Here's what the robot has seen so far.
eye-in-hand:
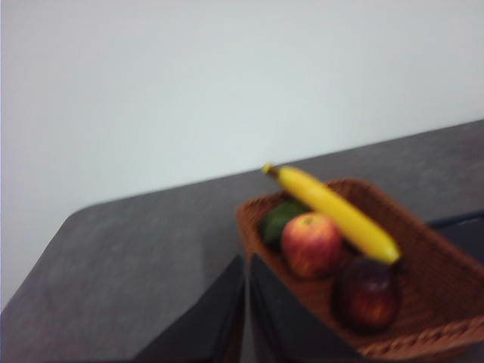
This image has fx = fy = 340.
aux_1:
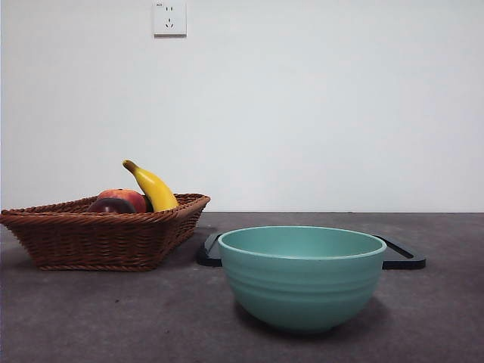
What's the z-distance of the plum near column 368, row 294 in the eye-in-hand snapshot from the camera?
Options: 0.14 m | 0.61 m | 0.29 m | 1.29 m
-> 0.29 m
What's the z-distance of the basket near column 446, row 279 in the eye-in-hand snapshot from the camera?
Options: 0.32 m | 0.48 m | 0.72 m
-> 0.32 m
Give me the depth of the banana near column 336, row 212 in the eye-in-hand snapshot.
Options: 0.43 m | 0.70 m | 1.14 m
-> 0.43 m
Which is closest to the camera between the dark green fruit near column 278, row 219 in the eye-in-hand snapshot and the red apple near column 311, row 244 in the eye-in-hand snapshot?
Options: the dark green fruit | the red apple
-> the red apple
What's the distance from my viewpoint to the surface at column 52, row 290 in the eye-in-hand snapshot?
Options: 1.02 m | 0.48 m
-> 0.48 m
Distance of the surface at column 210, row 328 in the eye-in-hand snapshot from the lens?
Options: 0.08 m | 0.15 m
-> 0.08 m
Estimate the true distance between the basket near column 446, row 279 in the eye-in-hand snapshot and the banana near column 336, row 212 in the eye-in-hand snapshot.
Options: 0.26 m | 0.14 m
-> 0.14 m
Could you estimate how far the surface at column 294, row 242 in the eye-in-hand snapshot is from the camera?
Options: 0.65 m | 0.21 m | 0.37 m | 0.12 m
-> 0.37 m
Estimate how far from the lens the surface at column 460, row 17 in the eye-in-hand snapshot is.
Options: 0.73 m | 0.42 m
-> 0.73 m
